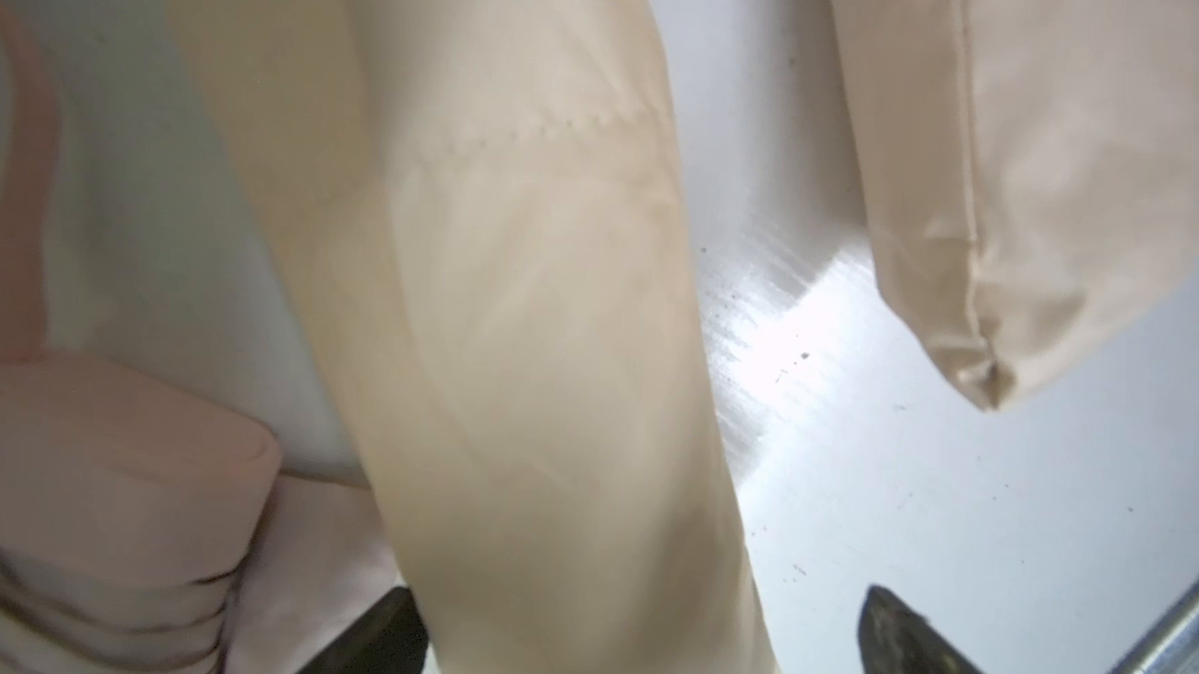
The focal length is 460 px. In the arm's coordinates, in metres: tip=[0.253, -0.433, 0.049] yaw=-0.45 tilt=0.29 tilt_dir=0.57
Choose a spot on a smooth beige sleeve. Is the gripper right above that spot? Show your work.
Smooth beige sleeve: pixel (439, 99)
Going straight down, the gripper lands at: (622, 520)
Offset right in the image ≈ -0.029 m
Offset up in the image ≈ 0.087 m
Image right, in the arm's axes = (cos(yaw), sin(yaw)) = (cos(-0.45), sin(-0.45)) = (0.900, -0.435)
Image up, in the arm's axes = (-sin(yaw), cos(yaw)) = (0.435, 0.900)
Move = offset right × image right + offset up × image up = -0.029 × (0.900, -0.435) + 0.087 × (0.435, 0.900) = (0.012, 0.091) m
Goal = tip + move = (0.253, -0.433) + (0.012, 0.091) = (0.265, -0.342) m
Distance to move = √(0.012² + 0.091²) = 0.092 m
Lined up (within 0.02 m)? 0.092 ≥ 0.02, so no
